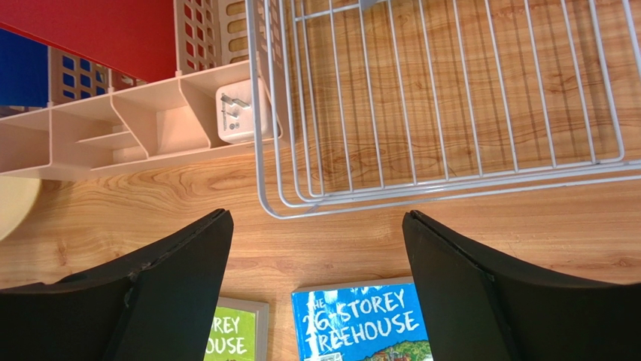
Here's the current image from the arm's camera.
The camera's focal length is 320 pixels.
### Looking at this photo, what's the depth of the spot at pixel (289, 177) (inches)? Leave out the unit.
14.3

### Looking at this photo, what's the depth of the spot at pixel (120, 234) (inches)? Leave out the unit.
16.3

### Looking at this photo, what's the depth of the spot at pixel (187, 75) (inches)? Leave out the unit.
11.9

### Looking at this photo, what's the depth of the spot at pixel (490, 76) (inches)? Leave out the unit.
12.6

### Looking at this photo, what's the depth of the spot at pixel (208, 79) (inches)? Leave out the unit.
12.1

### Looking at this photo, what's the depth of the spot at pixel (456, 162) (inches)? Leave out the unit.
12.6

